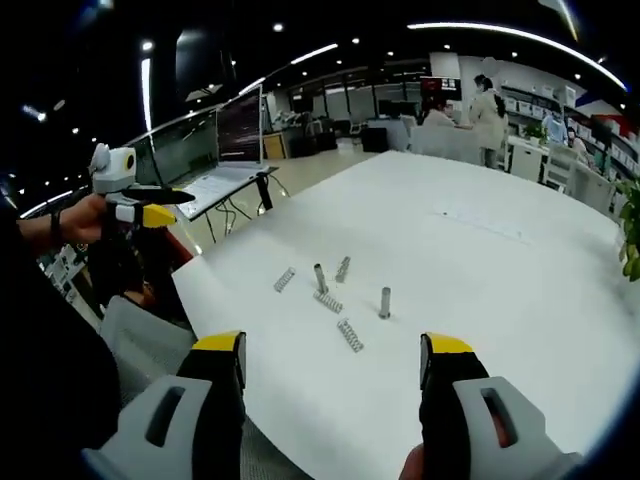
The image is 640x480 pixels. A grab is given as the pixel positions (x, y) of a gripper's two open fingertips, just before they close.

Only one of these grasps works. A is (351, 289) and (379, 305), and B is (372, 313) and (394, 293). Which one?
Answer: B

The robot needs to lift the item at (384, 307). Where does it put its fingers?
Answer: [[369, 296], [400, 311]]

